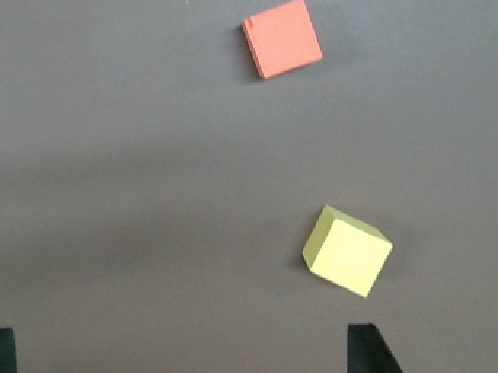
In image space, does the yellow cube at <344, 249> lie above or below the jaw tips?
Above.
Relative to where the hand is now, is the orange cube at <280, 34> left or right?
Right.
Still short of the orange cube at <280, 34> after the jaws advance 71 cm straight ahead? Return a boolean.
False
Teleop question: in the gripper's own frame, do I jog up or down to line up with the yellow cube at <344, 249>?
Down.
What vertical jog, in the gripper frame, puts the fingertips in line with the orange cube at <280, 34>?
10.4 cm up.
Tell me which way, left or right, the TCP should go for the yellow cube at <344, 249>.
Right.
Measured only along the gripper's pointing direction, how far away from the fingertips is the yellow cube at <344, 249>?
About 38.0 cm.
